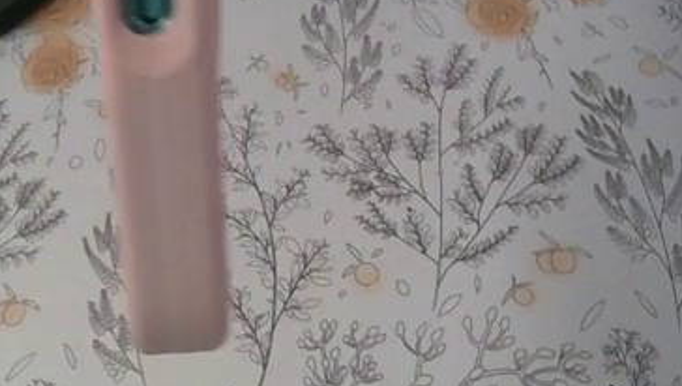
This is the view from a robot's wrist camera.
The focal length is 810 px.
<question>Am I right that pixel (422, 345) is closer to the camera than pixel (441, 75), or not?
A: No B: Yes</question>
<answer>B</answer>
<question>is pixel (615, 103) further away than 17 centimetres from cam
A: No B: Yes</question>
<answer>B</answer>
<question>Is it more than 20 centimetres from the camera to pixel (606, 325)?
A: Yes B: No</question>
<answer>A</answer>
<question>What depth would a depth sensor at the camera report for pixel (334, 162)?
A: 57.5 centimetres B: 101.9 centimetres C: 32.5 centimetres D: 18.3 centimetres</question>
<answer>C</answer>
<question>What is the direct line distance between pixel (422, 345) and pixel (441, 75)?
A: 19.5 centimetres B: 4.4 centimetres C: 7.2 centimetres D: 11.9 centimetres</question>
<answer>D</answer>
